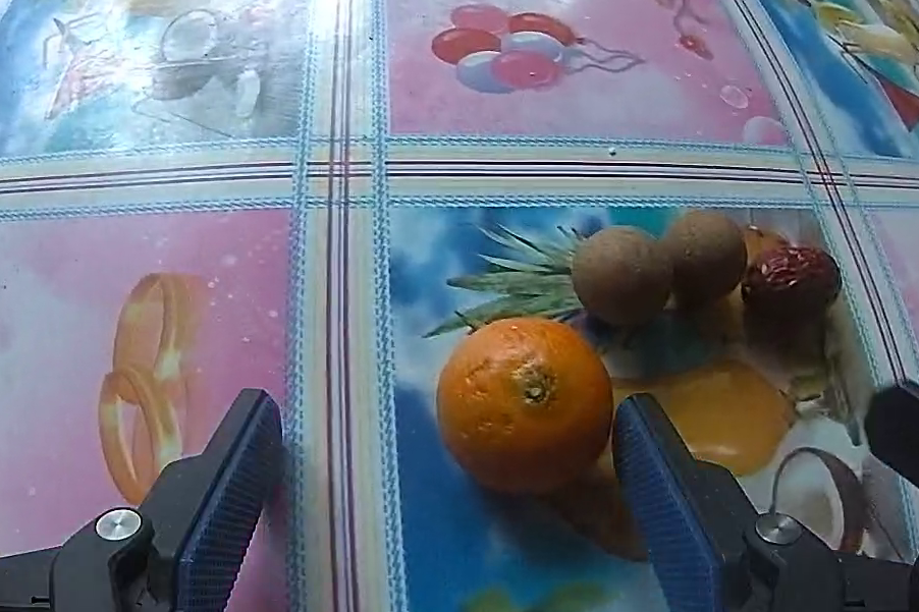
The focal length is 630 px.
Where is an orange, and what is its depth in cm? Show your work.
Position in the image: (524, 420)
Edges: (436, 406), (613, 406)
Apparent span = 613 - 436 = 177 px
True span ≈ 3.2 cm
Depth = focal length · true span / apparent span = 630 · 3.2 / 177 = 11.4 cm
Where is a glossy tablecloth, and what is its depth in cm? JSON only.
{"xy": [126, 323], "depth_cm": 13.1}
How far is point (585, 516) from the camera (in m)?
0.120
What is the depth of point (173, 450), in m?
0.118
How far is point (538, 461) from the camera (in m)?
0.105
